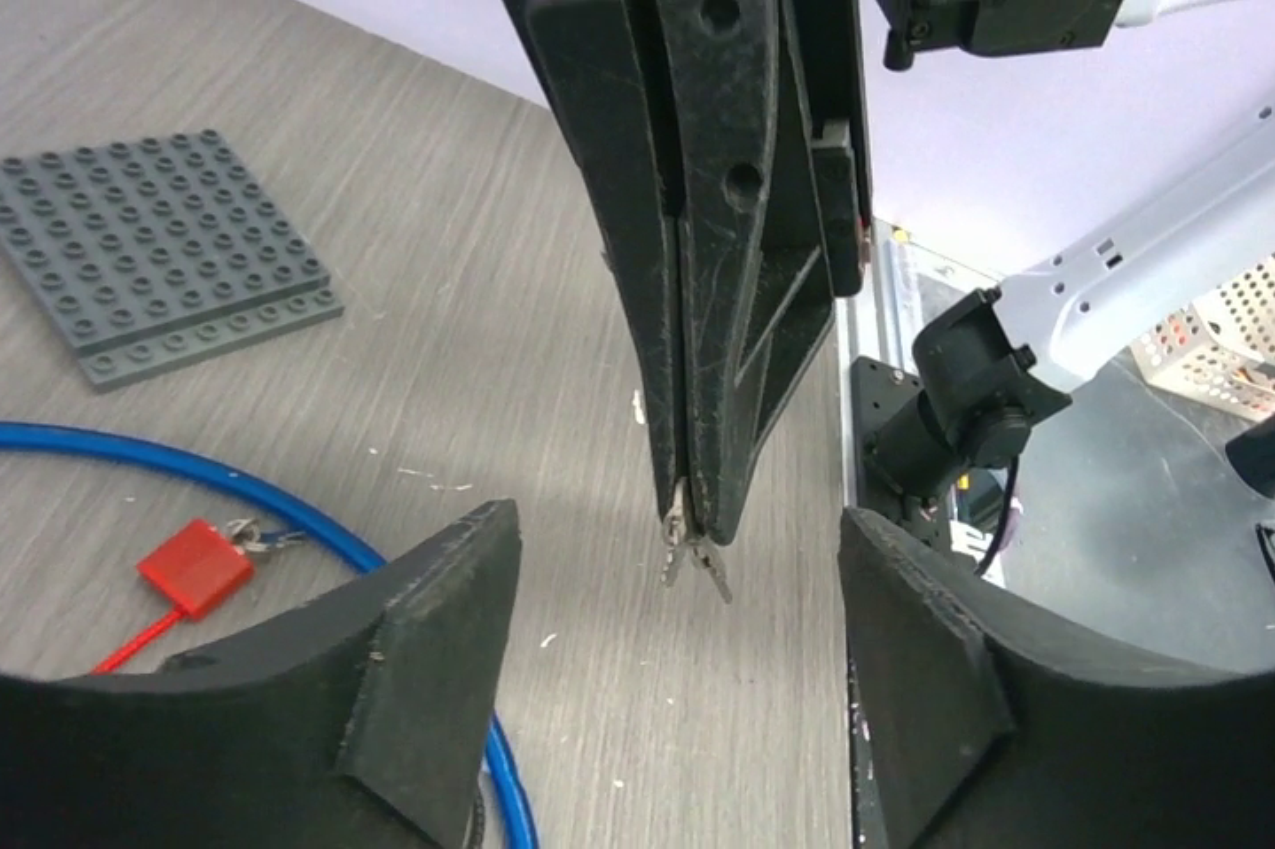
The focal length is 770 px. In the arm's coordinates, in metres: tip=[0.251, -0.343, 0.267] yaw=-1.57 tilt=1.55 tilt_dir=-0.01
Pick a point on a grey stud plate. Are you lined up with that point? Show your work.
Grey stud plate: pixel (174, 273)
Spot straight below the gripper: (477, 807)
Offset right in the picture ≈ -0.202 m
Offset up in the picture ≈ 0.233 m
Picture right, in the arm's axes = (cos(yaw), sin(yaw)) = (cos(-1.57), sin(-1.57)) = (0.001, -1.000)
Picture up, in the arm's axes = (-sin(yaw), cos(yaw)) = (1.000, 0.001)
Move = offset right * picture right + offset up * picture up = -0.202 * (0.001, -1.000) + 0.233 * (1.000, 0.001) = (0.233, 0.202) m
Target = tip + move = (0.251, -0.343) + (0.233, 0.202) = (0.484, -0.141) m
Length of the move = sqrt(0.233^2 + 0.202^2) = 0.308 m
Lined up (within 0.02 m)? 0.308 >= 0.02, so no
